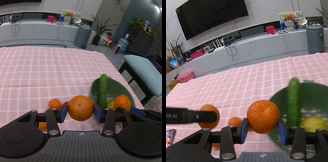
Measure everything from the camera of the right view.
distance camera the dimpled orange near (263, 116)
Approx. 13.0 centimeters
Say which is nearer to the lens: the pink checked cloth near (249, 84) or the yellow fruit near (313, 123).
The yellow fruit
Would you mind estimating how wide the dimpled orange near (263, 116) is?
Approx. 3.8 centimeters
